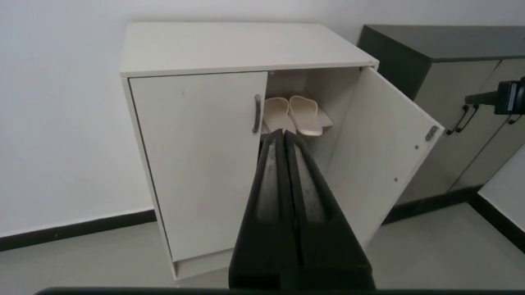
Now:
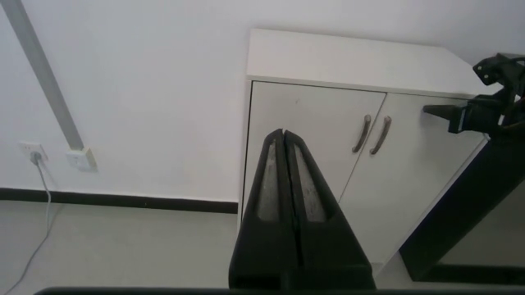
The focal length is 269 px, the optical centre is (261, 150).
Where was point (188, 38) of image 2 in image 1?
[56, 41]
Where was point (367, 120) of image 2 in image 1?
[258, 100]
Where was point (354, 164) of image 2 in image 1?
[258, 144]
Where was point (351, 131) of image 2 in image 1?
[246, 113]
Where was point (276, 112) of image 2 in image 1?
[163, 107]
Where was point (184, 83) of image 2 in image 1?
[67, 92]
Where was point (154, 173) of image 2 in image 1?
[59, 198]
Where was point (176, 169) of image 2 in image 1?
[85, 188]
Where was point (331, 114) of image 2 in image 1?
[222, 99]
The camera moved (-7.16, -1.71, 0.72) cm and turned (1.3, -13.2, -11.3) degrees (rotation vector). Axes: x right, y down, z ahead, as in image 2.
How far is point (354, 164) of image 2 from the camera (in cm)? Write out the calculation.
Match in image 1: (258, 144)
Lens distortion: small
With the camera's turn undone = (258, 144) rotated by (-1.3, 13.2, 11.3) degrees = (321, 156)
Shift in x = 321 - 354 = -33 px
Pixels from centre = 321 - 261 = 60 px
Depth = (focal length × move right - pixels from centre × move ahead) / shift = (269 × (-7.16) - 60 × 0.72) / (-33) = (-1926.04 - 43.2) / (-33) = -1969.24 / (-33) = 59.7 cm
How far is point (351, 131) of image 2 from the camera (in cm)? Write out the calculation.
Match in image 1: (246, 113)
Lens distortion: small
With the camera's turn undone = (246, 113) rotated by (-1.3, 13.2, 11.3) degrees = (315, 123)
Shift in x = 315 - 351 = -36 px
Pixels from centre = 315 - 261 = 54 px
Depth = (focal length × move right - pixels from centre × move ahead) / shift = (269 × (-7.16) - 54 × 0.72) / (-36) = (-1926.04 - 38.88) / (-36) = -1964.92 / (-36) = 54.6 cm
